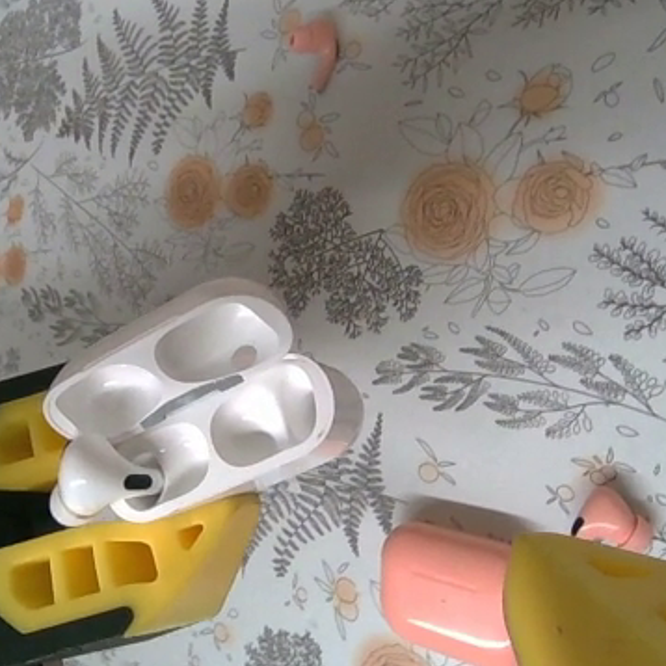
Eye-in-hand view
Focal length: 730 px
Where should a robot be, right or left of the white earbud seen at (99, 479), to push it away from the side edge of the picture it's nearest? -> left
If the camera may only move in a straight line, which of the white earbud seen at (99, 479) or the coral-pink earbud seen at (607, 518) is the longer trip to bump? -> the coral-pink earbud
If you flipped this picture across its horizontal axis, on which side of the white earbud seen at (99, 479) would the coral-pink earbud seen at (607, 518) be: right or left? -> right
Should someone behind the camera, looking the same way, grab the coral-pink earbud seen at (607, 518) with their right or left hand to avoid reaching across their body? -> right
